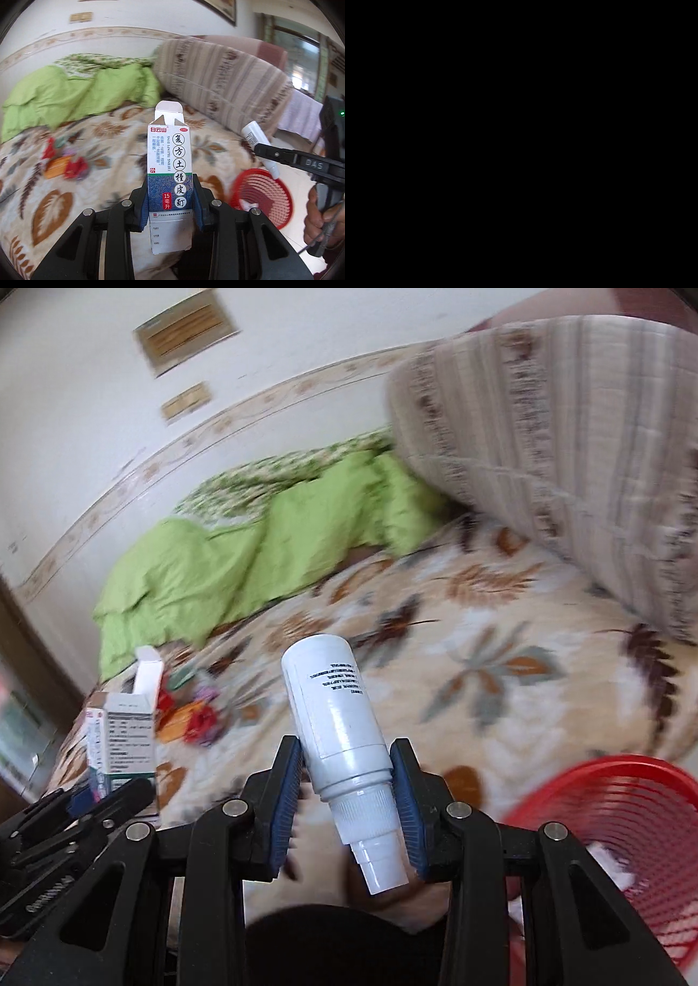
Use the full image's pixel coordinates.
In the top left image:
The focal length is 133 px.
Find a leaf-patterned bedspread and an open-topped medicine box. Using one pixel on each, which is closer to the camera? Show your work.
Leaf-patterned bedspread: at (103, 138), depth ≈ 44.0 cm
Open-topped medicine box: at (170, 168), depth ≈ 9.7 cm
Depths: 9.7 < 44.0
Closer to the camera: open-topped medicine box
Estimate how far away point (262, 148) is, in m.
0.155
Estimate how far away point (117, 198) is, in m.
0.247
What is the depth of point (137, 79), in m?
0.718
